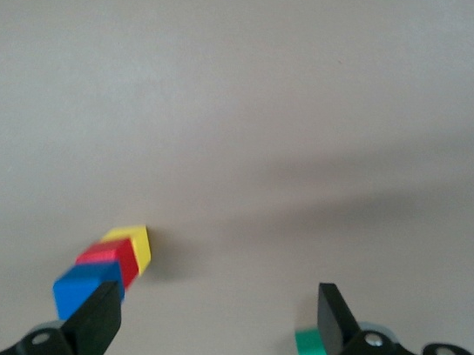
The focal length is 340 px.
(1) How far should the end effector advance along its axis to be level with the yellow block at [137, 233] in cm?
Solution: 27.9 cm
(2) After a 40 cm push forward along its pointing axis, is the end effector still shy of the blue block at [73, 287]?
Solution: no
